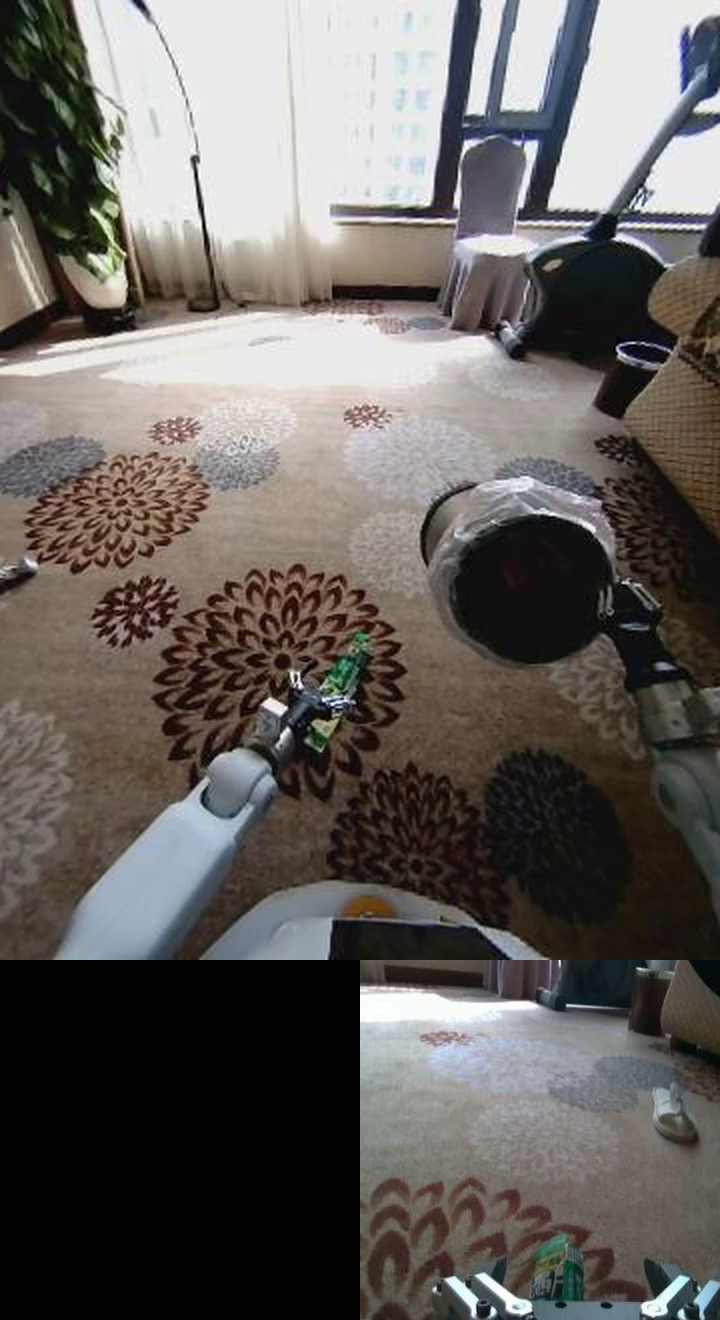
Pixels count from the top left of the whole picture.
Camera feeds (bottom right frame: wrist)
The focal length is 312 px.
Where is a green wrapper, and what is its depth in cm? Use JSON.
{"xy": [558, 1267], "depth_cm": 34.3}
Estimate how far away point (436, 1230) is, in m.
0.43
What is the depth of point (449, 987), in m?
2.51
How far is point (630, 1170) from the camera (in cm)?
61.5
